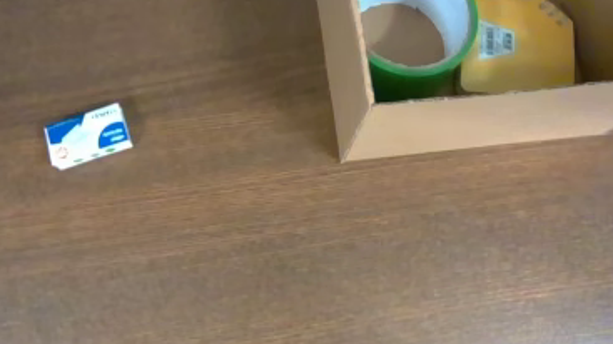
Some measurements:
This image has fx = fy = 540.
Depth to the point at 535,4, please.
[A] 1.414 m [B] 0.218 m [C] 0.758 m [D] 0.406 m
D
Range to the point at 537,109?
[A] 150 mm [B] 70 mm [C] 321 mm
C
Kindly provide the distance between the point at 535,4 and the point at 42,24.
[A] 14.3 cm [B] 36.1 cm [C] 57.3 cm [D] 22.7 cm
B
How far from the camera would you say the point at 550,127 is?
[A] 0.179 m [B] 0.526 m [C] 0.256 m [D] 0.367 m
D
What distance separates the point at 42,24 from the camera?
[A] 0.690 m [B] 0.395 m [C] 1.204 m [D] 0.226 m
B
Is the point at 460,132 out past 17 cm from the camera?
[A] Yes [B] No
A
